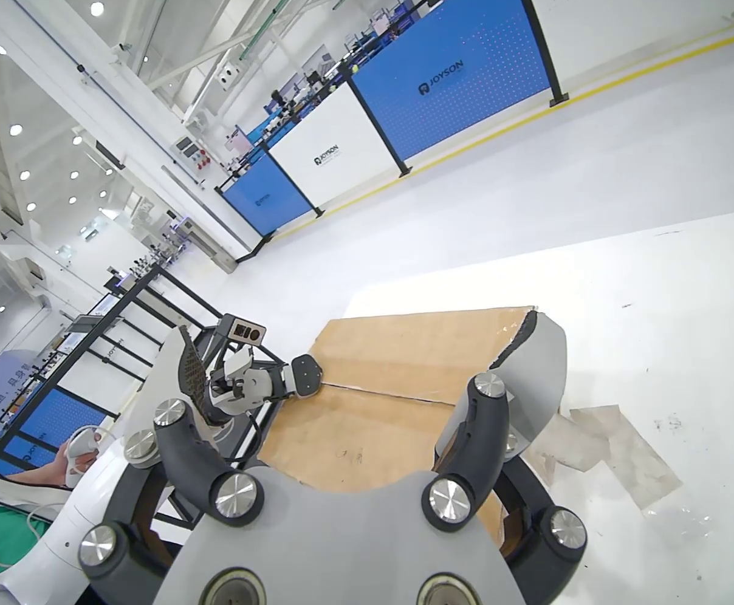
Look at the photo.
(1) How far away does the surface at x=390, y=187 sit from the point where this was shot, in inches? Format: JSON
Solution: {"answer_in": 127.2}
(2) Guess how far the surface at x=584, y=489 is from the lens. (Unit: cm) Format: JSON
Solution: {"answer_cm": 30.4}
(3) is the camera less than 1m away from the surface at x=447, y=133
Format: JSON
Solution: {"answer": false}
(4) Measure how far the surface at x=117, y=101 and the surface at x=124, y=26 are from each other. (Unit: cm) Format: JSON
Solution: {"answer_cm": 110.0}
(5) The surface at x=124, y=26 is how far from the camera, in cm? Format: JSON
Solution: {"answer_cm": 318.2}
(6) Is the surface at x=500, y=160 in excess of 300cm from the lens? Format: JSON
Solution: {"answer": false}
